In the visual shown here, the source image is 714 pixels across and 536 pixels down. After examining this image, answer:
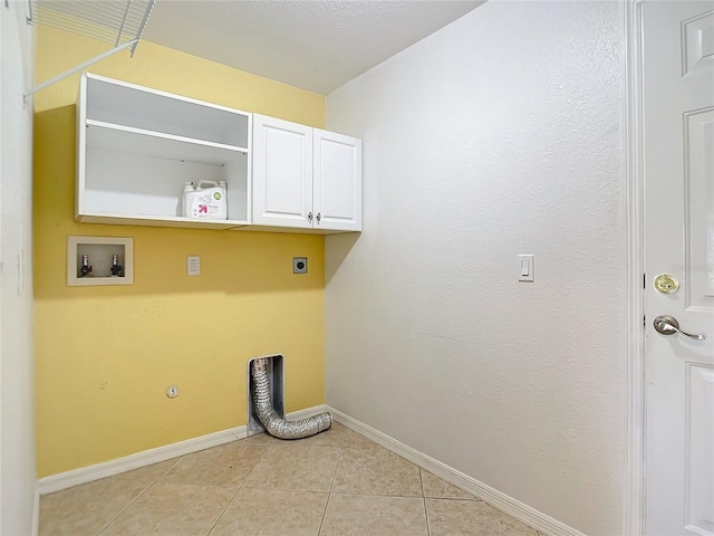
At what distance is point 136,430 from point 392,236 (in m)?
1.94

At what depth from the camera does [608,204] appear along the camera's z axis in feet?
5.12

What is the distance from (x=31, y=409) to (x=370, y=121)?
245cm

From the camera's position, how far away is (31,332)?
1824mm

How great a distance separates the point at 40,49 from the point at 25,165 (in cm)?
97

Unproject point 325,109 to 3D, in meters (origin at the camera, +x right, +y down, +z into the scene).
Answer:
(-0.25, -1.26, 3.10)

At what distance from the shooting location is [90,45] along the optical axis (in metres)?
2.15

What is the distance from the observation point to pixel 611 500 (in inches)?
61.1

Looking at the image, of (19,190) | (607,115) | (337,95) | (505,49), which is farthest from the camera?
(337,95)

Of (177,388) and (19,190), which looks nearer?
(19,190)

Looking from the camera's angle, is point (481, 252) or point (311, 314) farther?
point (311, 314)

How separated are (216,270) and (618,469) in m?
2.36

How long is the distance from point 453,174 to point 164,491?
2.30m

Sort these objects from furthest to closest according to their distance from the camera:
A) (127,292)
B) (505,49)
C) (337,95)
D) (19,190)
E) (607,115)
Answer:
(337,95) → (127,292) → (505,49) → (607,115) → (19,190)

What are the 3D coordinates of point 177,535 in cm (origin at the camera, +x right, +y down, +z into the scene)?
(-80, 119, 173)

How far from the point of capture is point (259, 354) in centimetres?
278

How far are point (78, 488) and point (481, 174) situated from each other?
106 inches

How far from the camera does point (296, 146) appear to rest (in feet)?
8.08

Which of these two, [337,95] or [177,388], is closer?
[177,388]

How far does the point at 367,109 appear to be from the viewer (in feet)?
8.89

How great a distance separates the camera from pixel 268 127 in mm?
2350

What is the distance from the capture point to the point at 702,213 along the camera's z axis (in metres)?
1.37

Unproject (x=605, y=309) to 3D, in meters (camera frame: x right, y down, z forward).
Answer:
(1.00, 0.17, 1.57)
